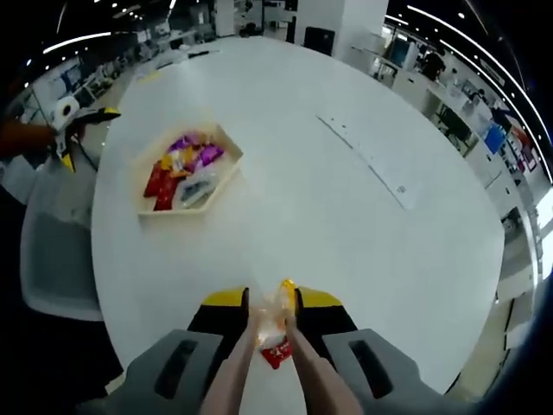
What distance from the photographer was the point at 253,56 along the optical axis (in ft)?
2.312

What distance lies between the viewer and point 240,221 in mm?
263

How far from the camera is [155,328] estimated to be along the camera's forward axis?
0.175 meters

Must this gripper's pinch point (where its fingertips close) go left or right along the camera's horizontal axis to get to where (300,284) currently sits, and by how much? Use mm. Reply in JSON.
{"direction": "right", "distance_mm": 23}

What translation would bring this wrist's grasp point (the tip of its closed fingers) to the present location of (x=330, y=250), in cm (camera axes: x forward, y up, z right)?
(12.0, -0.3, 7.0)

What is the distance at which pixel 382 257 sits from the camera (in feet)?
0.796

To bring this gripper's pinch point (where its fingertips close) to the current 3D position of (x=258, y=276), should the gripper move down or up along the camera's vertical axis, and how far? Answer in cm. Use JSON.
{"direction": "down", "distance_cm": 3.2}

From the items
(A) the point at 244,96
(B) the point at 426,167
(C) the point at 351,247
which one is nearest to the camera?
(C) the point at 351,247

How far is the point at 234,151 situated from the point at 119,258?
0.902 ft

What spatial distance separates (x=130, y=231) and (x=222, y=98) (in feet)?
1.363

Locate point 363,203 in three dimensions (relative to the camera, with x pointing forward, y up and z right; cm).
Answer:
(28.8, 1.0, 15.4)

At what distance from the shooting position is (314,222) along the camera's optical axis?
26.8 centimetres

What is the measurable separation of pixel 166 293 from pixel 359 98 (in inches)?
28.95

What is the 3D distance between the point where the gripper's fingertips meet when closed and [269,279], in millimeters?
105

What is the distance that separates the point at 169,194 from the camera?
0.259 m

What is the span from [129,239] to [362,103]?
0.718 metres

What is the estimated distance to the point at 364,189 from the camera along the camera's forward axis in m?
0.303

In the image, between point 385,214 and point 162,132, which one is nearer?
point 385,214

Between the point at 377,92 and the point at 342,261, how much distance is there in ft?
2.442

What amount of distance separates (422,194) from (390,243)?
6.86 inches

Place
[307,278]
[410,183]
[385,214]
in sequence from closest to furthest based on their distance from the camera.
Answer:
[307,278] < [385,214] < [410,183]

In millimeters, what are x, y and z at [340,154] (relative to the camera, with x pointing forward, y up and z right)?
(344, 112, 135)

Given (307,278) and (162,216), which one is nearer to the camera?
(307,278)

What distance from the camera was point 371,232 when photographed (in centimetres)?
26.3

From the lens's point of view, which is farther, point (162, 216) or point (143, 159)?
point (143, 159)

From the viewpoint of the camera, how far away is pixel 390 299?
209mm

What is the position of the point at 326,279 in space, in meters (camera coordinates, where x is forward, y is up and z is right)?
(0.227, -0.095, 0.071)
